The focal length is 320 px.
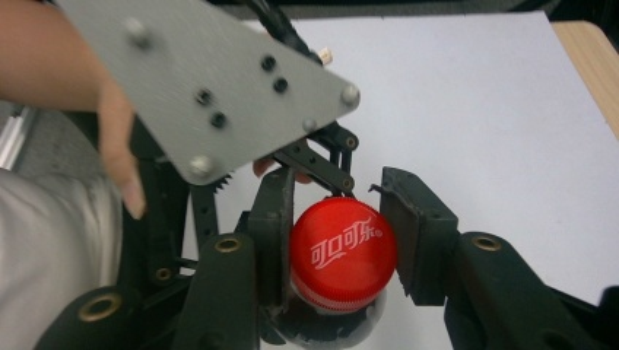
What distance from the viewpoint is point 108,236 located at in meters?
0.351

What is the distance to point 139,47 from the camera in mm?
85

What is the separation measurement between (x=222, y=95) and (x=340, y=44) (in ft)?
1.244

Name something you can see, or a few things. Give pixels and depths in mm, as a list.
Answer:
- red cap (343,253): 84 mm

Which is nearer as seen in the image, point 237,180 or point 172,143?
point 172,143

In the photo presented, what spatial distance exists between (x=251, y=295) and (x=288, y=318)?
82mm

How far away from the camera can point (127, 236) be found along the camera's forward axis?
35.3cm

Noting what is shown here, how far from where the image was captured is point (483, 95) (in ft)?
1.301

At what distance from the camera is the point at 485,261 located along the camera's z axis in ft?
0.206

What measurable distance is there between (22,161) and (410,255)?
53.11 inches

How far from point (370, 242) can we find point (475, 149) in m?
0.329

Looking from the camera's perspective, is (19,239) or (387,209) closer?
(387,209)

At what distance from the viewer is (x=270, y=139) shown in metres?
0.104

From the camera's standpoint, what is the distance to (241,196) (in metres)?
0.335

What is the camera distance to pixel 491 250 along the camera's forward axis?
6.7 cm

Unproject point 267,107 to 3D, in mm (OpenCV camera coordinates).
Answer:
(-13, -21, 101)

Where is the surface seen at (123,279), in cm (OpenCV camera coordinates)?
(-19.5, 11.0, 33.1)

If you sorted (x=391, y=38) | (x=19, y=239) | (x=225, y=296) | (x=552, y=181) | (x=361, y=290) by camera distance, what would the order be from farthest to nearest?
(x=391, y=38) → (x=552, y=181) → (x=19, y=239) → (x=361, y=290) → (x=225, y=296)
